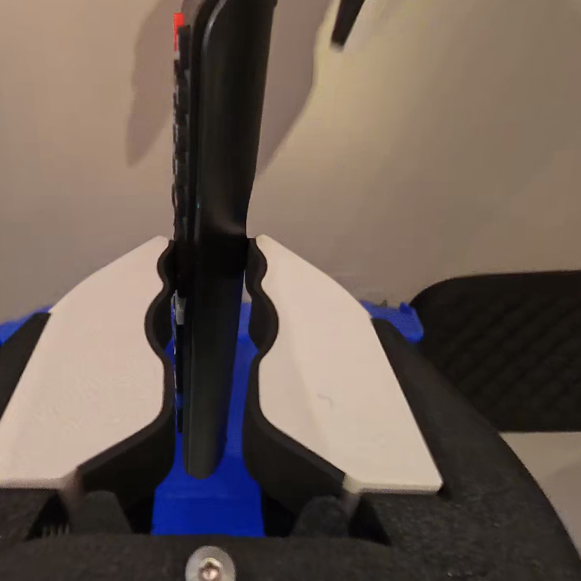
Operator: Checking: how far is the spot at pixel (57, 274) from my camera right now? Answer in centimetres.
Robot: 32.7 centimetres
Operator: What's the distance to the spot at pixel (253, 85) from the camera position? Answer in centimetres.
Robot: 9.5 centimetres
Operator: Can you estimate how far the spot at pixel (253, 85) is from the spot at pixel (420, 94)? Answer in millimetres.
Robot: 257 millimetres
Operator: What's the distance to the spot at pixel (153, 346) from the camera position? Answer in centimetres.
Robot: 8.3 centimetres
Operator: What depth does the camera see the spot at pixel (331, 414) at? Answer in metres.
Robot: 0.077 metres
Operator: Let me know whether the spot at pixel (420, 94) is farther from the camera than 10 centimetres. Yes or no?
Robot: yes
